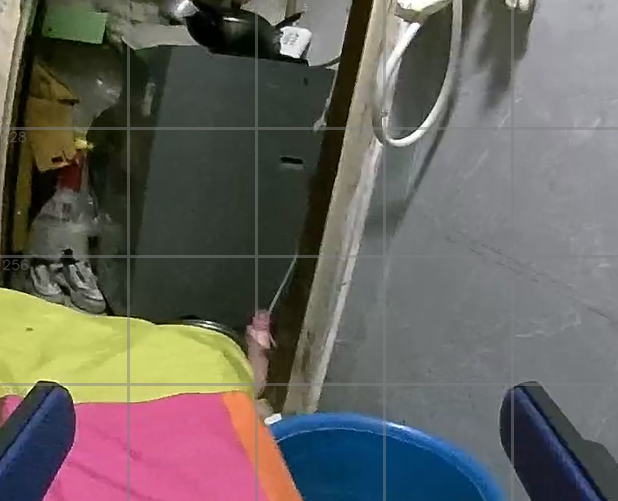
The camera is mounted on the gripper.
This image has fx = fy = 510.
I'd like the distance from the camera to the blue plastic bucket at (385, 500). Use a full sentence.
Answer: The depth at the blue plastic bucket at (385, 500) is 570 millimetres.
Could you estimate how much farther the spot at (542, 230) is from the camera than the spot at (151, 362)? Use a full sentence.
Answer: Behind the spot at (151, 362), at a greater camera distance, sits the spot at (542, 230), by 381 millimetres.
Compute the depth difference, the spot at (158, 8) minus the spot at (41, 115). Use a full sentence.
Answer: The front-to-back separation from the spot at (41, 115) back to the spot at (158, 8) is 366 millimetres.
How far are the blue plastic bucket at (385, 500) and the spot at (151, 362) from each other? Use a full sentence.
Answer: As the crow flies, the blue plastic bucket at (385, 500) to the spot at (151, 362) is 365 millimetres.
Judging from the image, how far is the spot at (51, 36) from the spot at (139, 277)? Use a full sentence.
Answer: The spot at (139, 277) lies at a distance from the spot at (51, 36) of about 1064 millimetres.
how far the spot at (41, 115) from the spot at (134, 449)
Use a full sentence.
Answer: The spot at (41, 115) and the spot at (134, 449) are 1553 millimetres apart.
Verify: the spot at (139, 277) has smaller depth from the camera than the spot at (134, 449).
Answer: nope
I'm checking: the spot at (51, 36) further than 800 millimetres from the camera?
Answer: yep
